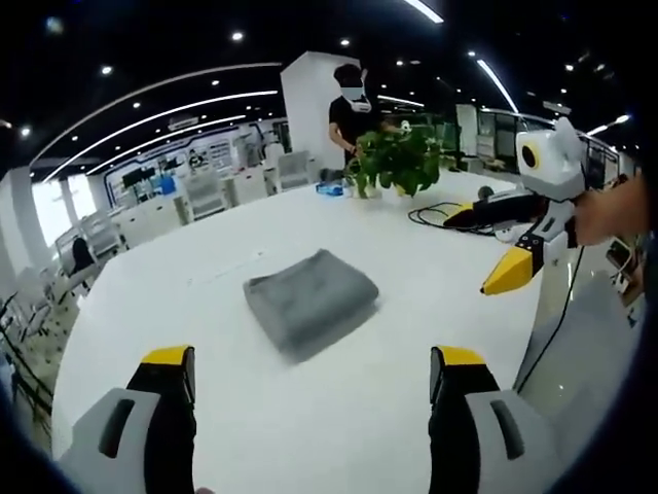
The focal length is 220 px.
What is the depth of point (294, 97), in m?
3.097
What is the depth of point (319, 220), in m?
0.731
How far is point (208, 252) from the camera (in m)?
0.614
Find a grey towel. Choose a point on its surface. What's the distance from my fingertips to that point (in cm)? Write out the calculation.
Where the fingertips would meet: at (318, 336), depth ~ 12.4 cm
Grey towel: at (319, 295), depth ~ 34.2 cm
Ahead = object depth - fingertip depth = 34.2 - 12.4 = 21.8 cm
Right of the fingertips ~ -0.4 cm
Down from the fingertips ~ 1.9 cm
Distance = sqrt(ahead**2 + right**2 + down**2) = sqrt(21.8**2 + (-0.4)**2 + 1.9**2) = 21.9 cm
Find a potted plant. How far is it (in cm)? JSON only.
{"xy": [403, 160], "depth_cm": 64.2}
